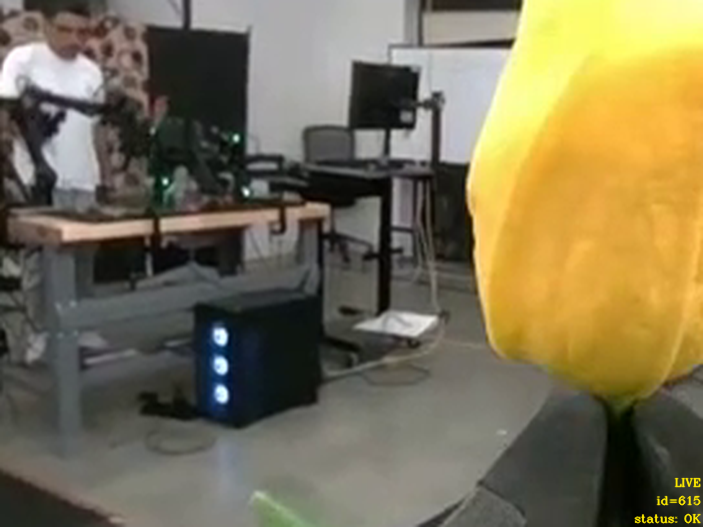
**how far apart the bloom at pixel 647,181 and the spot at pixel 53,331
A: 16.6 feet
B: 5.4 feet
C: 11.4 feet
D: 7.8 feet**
C

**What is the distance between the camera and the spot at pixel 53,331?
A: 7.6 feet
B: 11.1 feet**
B

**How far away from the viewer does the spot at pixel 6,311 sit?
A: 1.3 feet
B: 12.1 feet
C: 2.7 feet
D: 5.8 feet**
B

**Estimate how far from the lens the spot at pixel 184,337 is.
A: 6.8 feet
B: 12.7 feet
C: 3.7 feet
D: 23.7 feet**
B

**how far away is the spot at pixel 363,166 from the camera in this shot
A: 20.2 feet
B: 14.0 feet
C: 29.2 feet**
B

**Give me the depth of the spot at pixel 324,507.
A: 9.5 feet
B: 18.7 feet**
A

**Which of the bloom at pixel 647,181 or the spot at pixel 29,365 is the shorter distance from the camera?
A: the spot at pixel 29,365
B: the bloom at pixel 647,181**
B

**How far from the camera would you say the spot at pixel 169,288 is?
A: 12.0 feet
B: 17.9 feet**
A

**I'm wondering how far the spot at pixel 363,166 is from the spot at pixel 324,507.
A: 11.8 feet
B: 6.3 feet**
B

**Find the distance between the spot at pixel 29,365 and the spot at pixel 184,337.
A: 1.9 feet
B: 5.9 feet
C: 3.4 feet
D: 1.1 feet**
A

